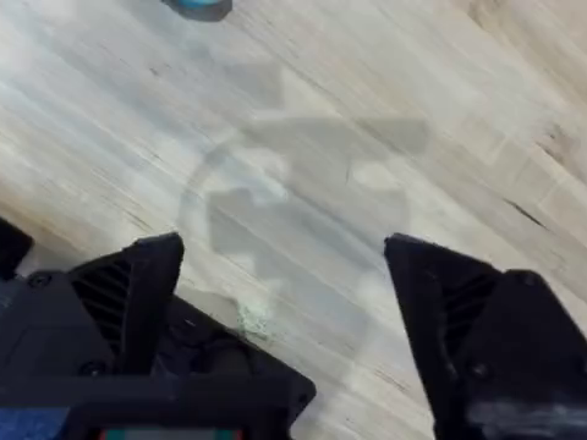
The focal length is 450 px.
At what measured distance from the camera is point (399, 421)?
19.87 inches

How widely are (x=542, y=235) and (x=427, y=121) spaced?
17.4cm

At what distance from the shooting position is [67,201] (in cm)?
41.7

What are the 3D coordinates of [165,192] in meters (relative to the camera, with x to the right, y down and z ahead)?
(-0.122, -0.026, 0.423)

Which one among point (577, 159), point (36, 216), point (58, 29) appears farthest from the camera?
point (577, 159)

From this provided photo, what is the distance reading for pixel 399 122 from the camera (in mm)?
426

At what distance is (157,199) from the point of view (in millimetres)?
424

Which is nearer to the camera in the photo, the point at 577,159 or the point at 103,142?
the point at 103,142

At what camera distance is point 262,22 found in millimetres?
395

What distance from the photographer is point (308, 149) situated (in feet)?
1.395

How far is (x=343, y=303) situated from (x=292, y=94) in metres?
0.216

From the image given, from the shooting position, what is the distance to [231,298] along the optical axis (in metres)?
0.455

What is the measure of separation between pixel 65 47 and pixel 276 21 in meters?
0.187

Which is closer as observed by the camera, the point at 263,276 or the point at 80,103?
the point at 80,103

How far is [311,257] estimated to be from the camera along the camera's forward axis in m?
0.451

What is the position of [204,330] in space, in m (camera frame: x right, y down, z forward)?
(-0.090, 0.112, 0.450)

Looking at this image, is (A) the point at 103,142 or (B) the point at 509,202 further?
(B) the point at 509,202

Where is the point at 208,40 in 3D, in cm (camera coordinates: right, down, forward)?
(-7.6, -16.0, 39.4)

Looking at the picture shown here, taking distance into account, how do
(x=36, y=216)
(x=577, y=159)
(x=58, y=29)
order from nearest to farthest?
(x=58, y=29) → (x=36, y=216) → (x=577, y=159)

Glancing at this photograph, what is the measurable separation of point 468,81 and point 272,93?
18.6cm

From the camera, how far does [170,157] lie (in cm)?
41.6

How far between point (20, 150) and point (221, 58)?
20.4 cm

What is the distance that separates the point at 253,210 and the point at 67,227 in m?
0.178
